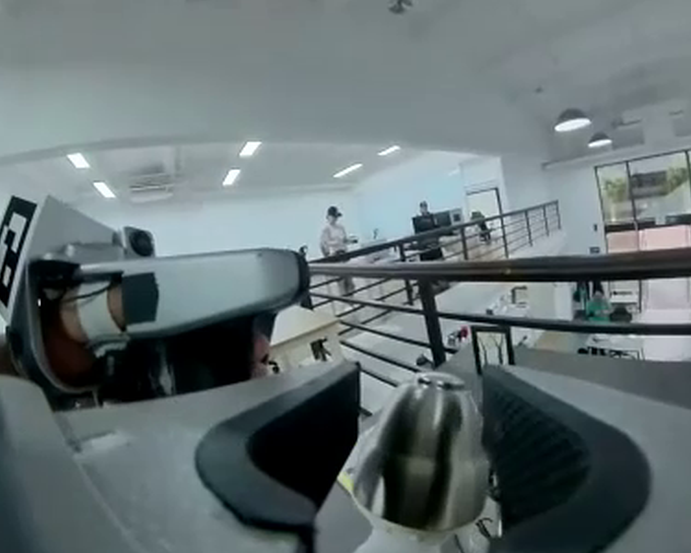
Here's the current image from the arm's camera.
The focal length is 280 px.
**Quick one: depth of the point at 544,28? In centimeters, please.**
approximately 202.0 centimeters

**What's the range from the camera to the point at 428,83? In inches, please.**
approximately 111.9 inches

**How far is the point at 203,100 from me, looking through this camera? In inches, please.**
approximately 73.8 inches

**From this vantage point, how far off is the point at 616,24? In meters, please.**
approximately 1.515 meters

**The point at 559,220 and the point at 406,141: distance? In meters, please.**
approximately 4.821 meters

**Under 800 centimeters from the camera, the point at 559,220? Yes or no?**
yes

